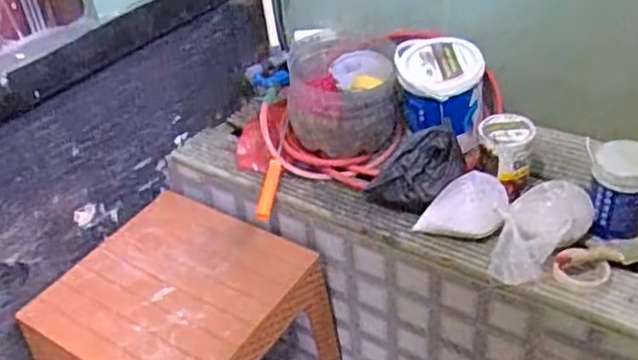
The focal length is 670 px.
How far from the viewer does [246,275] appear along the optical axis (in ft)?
4.407

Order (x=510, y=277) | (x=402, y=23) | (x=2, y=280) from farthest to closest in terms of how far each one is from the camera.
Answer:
(x=402, y=23) > (x=2, y=280) > (x=510, y=277)

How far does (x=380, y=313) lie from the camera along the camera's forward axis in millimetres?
1426

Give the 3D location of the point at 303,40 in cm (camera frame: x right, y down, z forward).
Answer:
(-3.5, -31.0, 148.7)

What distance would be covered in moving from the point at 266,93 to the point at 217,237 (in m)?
0.364

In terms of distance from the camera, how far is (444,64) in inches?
53.28

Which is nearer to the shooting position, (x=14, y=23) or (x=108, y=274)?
(x=14, y=23)

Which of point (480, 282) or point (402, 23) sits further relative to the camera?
point (402, 23)

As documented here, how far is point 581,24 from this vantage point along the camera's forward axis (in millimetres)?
1575

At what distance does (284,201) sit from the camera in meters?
1.397

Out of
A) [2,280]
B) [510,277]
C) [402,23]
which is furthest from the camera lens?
[402,23]

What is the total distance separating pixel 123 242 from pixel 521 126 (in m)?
0.866

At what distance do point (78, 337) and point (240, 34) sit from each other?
2.446ft

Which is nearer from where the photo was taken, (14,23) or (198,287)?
(14,23)

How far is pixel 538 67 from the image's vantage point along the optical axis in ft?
5.357

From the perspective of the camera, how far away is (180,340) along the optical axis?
1246 mm

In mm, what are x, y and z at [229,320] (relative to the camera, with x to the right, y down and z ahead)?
(-170, 265, 1263)

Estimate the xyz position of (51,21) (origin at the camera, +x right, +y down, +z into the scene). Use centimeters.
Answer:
(-48.6, -28.8, 121.7)

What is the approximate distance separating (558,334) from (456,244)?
0.230 meters

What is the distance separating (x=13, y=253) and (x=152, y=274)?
0.268m

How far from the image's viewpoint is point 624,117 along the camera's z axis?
1.622 meters

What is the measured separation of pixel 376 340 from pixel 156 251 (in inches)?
20.54

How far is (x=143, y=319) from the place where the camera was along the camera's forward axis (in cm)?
129.5
